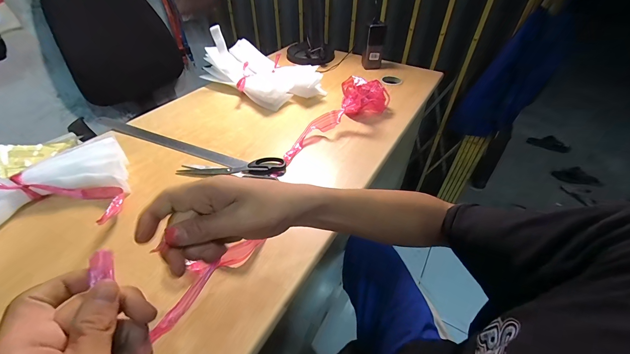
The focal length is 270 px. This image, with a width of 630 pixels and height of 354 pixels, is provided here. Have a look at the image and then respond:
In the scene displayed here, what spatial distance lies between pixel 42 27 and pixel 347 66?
1.11m

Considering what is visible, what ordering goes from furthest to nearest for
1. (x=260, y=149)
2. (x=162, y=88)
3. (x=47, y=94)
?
(x=162, y=88), (x=47, y=94), (x=260, y=149)

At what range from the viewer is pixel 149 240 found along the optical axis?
20.9 cm

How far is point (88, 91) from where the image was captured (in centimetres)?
117.4

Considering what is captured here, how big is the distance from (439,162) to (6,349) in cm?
134.1

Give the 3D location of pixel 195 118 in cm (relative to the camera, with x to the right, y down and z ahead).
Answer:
(-29.9, -14.6, 67.2)

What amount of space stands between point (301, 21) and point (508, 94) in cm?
87.7

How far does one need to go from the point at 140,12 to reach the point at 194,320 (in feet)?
4.51

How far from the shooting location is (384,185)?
4.771 ft

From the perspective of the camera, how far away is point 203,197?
0.720 ft

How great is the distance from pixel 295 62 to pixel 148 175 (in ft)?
2.10

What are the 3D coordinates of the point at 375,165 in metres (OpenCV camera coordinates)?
(0.128, -0.024, 0.569)

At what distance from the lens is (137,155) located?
0.56 metres

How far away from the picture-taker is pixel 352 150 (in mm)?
578

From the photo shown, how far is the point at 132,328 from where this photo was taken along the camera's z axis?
18.2cm

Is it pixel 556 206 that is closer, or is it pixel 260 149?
pixel 260 149

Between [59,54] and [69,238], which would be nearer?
[69,238]

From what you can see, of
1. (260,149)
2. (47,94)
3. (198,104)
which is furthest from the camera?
(47,94)

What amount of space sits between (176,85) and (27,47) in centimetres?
54.9

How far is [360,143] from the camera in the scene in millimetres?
582

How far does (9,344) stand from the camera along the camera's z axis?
0.453 ft

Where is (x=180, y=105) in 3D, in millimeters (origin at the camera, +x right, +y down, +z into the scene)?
(-362, -191, 721)

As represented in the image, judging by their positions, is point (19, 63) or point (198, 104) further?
point (19, 63)
